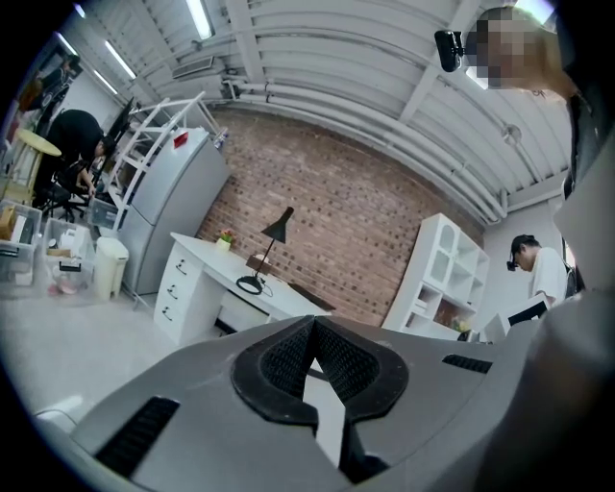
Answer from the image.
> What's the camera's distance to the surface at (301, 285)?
About 123 cm from the camera.
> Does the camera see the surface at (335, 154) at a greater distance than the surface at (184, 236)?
Yep.
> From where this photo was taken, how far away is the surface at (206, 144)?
That's 84 cm.
